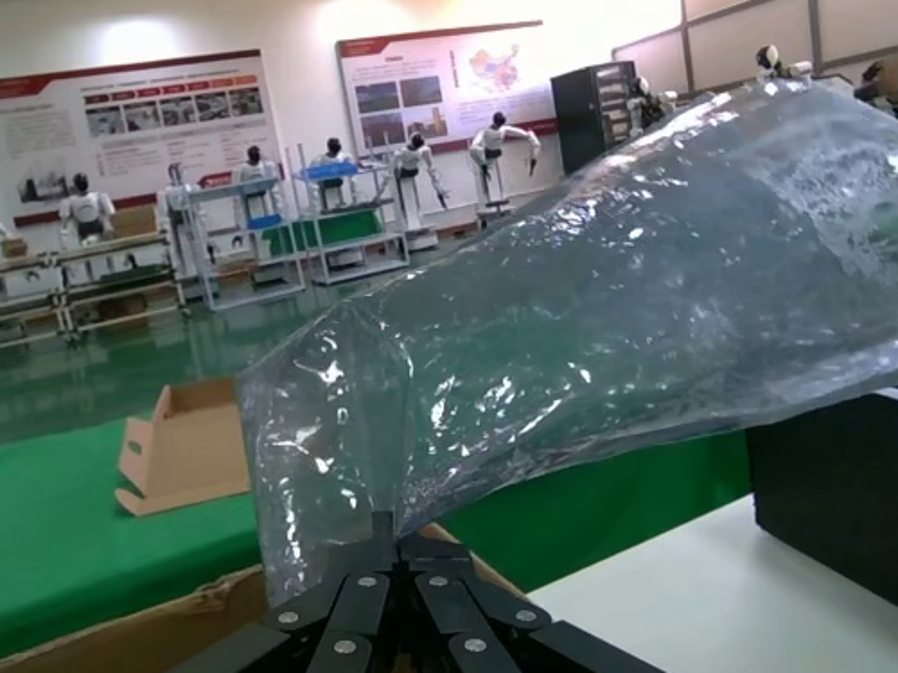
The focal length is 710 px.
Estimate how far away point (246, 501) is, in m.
0.858
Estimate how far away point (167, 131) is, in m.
8.055
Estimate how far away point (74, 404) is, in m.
4.488
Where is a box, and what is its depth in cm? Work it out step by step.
Pixel: (130, 221)
Opposite edges: (112, 225), (154, 218)
Size in the image = √((154 − 112)² + (225 − 218)²) = 43 px
True size ≈ 40.7 cm
Distance from the camera = focal length × true size / size in the image = 710 × 40.7 / 43 = 672.0 cm
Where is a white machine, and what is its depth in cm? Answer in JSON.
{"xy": [413, 155], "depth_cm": 800.8}
